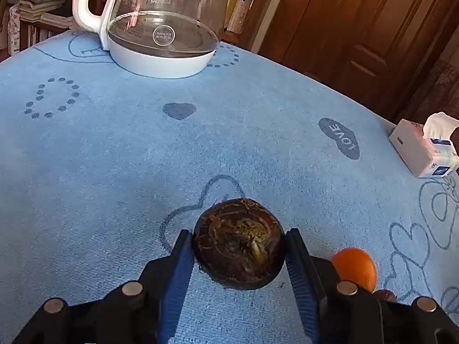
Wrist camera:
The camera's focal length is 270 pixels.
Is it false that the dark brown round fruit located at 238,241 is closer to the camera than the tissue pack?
no

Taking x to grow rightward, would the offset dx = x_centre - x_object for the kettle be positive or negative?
positive

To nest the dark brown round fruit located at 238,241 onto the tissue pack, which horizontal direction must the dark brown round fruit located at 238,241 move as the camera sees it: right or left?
right

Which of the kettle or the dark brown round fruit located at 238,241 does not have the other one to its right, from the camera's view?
the dark brown round fruit

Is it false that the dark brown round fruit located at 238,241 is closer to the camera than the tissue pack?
no

